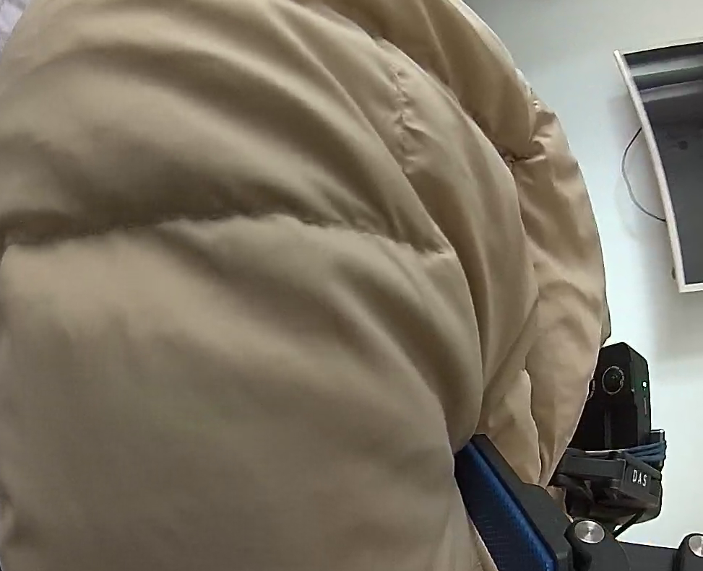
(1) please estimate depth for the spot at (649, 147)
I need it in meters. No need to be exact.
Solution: 0.99 meters
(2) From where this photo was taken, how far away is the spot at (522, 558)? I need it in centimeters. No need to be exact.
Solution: 8 centimeters
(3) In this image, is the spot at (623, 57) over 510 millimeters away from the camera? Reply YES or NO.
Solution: YES
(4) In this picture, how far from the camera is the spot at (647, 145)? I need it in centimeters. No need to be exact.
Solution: 101 centimeters
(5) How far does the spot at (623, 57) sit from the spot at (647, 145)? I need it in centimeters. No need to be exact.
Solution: 28 centimeters
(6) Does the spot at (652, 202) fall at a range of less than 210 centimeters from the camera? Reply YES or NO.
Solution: YES
